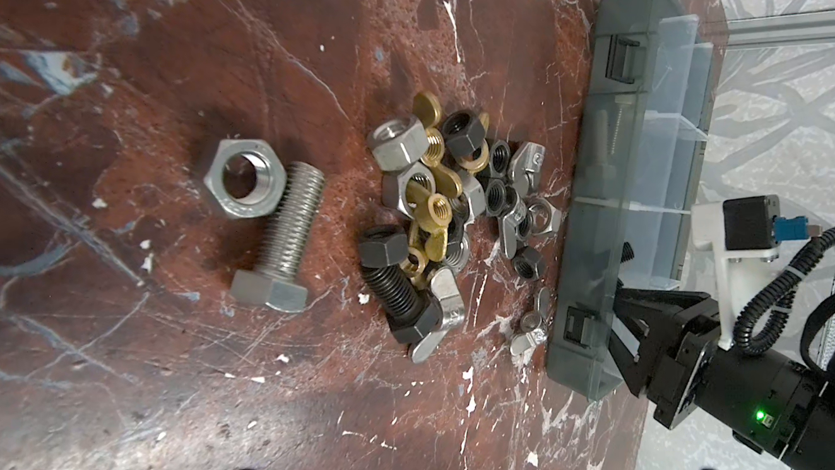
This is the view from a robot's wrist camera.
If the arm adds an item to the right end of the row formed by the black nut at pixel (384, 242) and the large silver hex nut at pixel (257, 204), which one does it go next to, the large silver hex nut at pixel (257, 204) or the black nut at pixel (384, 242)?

the black nut

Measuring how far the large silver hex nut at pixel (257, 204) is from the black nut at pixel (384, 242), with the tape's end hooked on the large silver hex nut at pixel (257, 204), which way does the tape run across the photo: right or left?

right

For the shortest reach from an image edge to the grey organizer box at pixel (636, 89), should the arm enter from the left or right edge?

right

